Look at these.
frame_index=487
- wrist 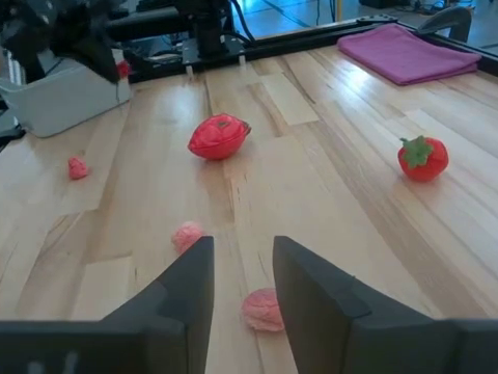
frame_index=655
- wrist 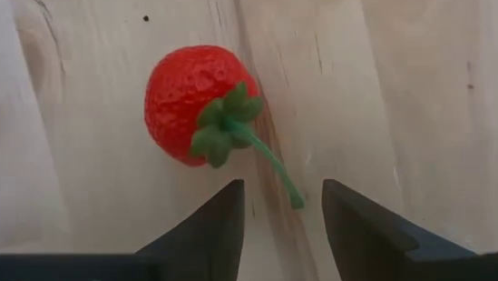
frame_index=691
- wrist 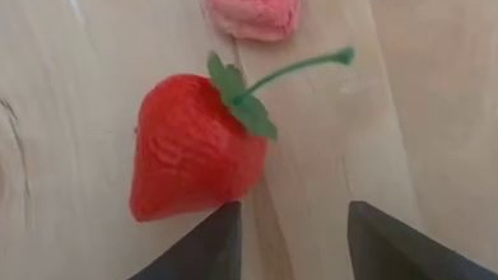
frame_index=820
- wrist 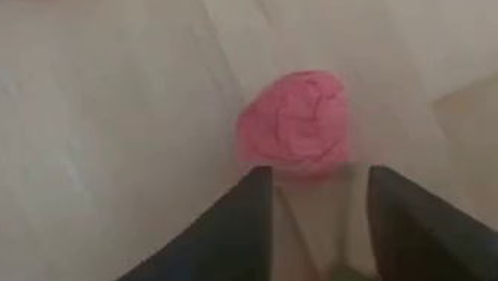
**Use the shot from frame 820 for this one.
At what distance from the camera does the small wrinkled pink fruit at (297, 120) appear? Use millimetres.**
114

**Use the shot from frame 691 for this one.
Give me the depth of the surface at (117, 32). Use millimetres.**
140

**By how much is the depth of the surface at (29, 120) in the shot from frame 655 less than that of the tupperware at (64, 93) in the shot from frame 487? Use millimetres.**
372

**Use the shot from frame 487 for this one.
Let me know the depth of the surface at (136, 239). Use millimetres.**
300

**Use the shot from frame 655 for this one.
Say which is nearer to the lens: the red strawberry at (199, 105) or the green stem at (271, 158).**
red strawberry

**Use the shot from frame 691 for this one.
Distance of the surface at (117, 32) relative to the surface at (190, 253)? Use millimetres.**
93

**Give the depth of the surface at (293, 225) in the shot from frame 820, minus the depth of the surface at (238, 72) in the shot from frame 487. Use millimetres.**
-509

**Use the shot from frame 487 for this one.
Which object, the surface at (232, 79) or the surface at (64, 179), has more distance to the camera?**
surface at (232, 79)

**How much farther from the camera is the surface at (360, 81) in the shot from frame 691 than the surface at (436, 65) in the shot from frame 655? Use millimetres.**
25

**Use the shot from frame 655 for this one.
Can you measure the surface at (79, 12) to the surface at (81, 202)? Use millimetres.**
79

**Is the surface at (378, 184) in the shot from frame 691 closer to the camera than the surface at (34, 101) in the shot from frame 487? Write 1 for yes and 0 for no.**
1

